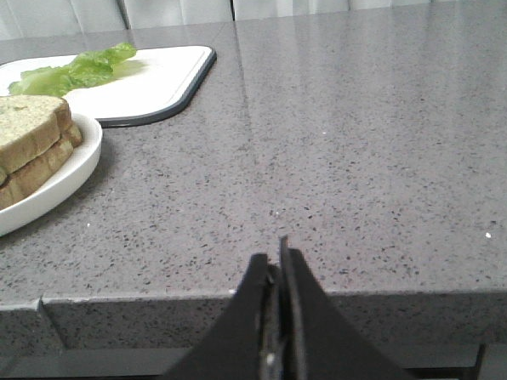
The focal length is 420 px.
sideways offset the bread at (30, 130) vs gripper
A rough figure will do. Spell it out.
left one hundred sixty-seven millimetres
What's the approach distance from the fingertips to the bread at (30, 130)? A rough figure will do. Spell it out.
one hundred seventy-nine millimetres
